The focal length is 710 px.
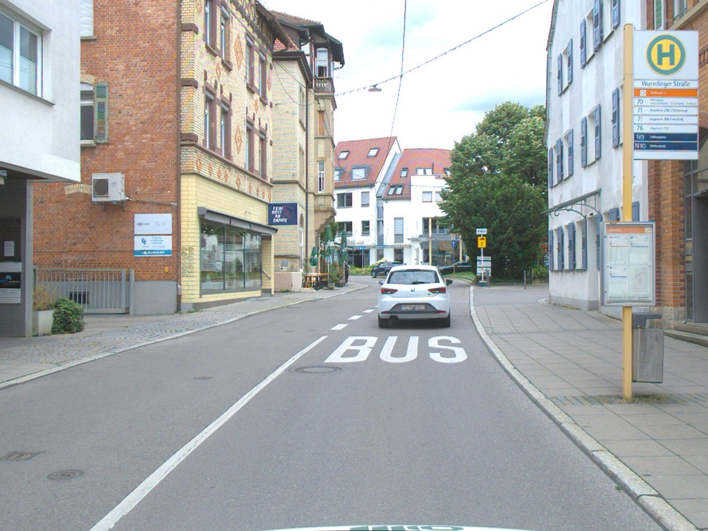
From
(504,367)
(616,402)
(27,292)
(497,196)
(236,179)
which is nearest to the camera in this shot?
(616,402)

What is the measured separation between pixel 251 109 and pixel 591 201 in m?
14.7

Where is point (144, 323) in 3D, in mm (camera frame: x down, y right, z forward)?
(1459, -5528, 19011)

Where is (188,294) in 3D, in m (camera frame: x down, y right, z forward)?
(0.83, -5.07, 22.03)

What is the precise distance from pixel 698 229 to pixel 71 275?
17838 millimetres

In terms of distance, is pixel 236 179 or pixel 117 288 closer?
pixel 117 288

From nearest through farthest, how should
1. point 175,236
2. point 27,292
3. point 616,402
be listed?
1. point 616,402
2. point 27,292
3. point 175,236

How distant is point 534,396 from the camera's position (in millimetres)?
8174

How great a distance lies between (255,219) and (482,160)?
31.8 metres

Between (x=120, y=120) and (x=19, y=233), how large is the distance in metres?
8.36

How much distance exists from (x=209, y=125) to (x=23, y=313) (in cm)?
1086

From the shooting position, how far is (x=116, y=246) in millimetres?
22353

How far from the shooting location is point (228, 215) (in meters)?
24.9

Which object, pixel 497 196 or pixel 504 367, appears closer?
pixel 504 367

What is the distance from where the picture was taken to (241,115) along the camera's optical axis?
27.3 metres

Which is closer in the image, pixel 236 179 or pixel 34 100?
pixel 34 100

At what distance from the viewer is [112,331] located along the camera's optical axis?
16.6 m

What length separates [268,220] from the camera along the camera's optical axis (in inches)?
1217

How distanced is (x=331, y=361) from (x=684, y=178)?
7925 mm

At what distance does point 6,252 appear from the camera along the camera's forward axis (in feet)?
48.8

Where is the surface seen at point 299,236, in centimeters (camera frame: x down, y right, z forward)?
(-148, -294, 3859)

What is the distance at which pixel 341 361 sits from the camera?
1132 centimetres

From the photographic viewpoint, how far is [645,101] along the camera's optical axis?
783 cm
